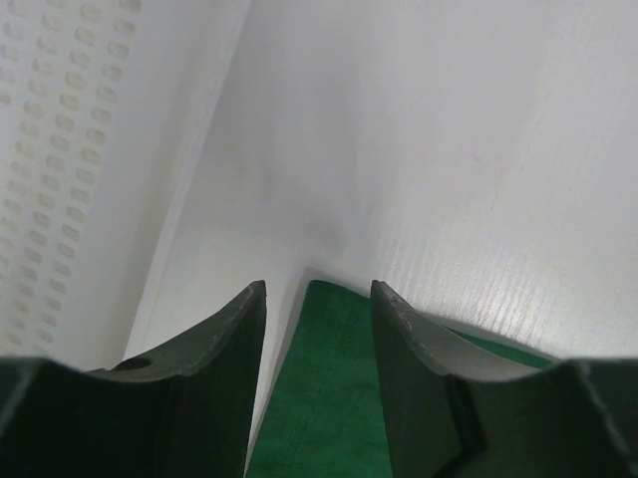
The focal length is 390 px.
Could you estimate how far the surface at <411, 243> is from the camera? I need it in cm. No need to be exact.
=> The surface at <411, 243> sits about 16 cm away.
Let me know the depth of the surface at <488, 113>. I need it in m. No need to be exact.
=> 0.15 m or so.
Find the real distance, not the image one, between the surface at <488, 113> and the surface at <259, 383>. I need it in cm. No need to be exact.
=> Estimated: 16 cm.
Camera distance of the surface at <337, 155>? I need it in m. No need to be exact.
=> Somewhere near 0.16 m.
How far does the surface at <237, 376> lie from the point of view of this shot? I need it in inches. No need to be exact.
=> It's 4 in away.
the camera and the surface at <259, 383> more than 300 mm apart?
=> no
